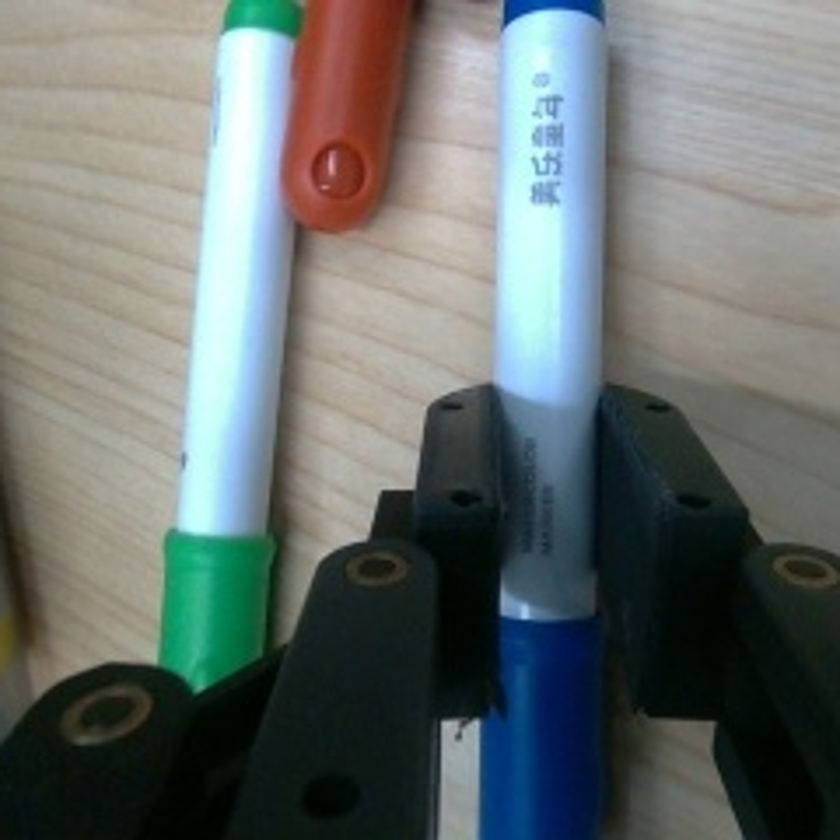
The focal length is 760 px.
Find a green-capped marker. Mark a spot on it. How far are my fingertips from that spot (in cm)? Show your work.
Where the fingertips would meet: at (531, 463), depth ≈ 11.2 cm
Green-capped marker: at (236, 316), depth ≈ 12.0 cm
Forward = object depth - fingertip depth = 12.0 - 11.2 = 0.8 cm
Right of the fingertips ≈ -4.6 cm
Down from the fingertips ≈ -2.3 cm
Total distance = sqrt(forward^2 + right^2 + down^2) = sqrt(0.8^2 + (-4.6)^2 + (-2.3)^2) = 5.2 cm
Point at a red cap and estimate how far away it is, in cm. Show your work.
Position in the image: (344, 106)
Edge pixels: (294, 104), (394, 121)
Apparent size = sqrt((394 - 294)^2 + (121 - 104)^2) = 101 px
Physical size ≈ 1.5 cm
Distance = focal length * physical size / apparent size = 760 * 1.5 / 101 = 11.3 cm
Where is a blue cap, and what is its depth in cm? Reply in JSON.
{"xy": [544, 726], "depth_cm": 8.8}
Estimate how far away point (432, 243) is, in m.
0.125
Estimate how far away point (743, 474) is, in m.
0.109
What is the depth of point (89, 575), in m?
0.144
